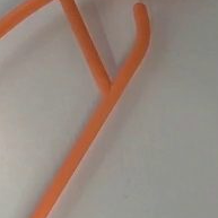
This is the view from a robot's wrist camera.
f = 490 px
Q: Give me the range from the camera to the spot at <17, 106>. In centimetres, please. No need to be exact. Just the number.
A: 26
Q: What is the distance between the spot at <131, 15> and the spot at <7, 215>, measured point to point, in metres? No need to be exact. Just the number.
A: 0.12
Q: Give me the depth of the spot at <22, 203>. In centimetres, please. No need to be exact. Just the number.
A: 25
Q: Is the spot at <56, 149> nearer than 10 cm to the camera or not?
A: No.
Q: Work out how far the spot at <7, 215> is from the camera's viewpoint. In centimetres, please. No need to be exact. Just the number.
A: 25
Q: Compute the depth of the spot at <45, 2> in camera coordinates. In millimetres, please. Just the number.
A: 261
